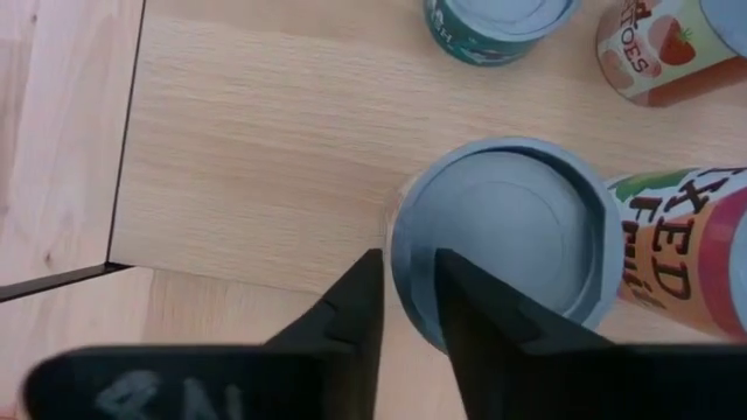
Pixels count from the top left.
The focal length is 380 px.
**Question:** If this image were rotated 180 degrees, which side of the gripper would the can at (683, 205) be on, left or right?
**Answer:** Left.

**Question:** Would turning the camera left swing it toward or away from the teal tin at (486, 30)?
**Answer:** Away from.

